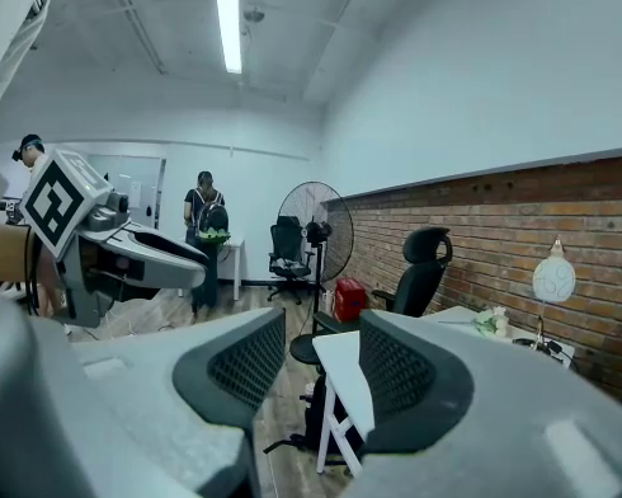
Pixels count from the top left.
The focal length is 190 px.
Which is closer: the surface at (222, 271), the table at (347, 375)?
It looks like the table at (347, 375) is nearer.
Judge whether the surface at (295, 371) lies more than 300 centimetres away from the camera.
No
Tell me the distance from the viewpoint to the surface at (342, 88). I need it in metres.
Close to 2.004 metres.
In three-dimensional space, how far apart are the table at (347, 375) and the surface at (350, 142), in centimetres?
I'd say 205.1 centimetres.
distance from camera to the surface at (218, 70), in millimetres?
Somewhere near 2006 millimetres.
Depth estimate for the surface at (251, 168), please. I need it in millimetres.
I'd estimate 2686 millimetres.
